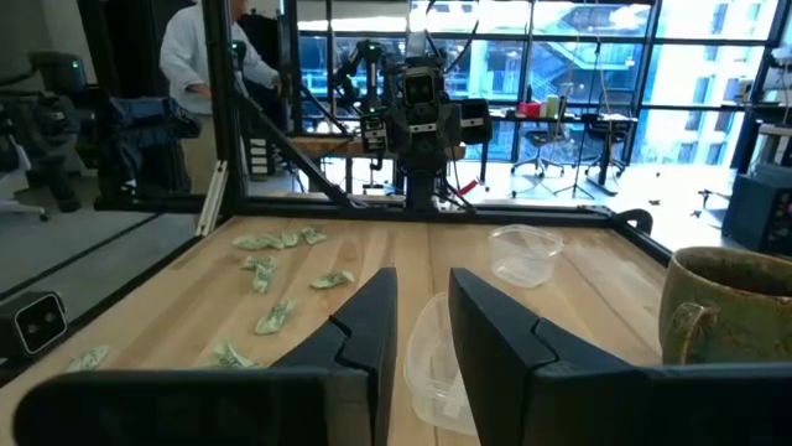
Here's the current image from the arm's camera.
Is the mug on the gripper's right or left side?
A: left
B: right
B: right
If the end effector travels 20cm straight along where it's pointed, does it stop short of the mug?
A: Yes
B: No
B: No
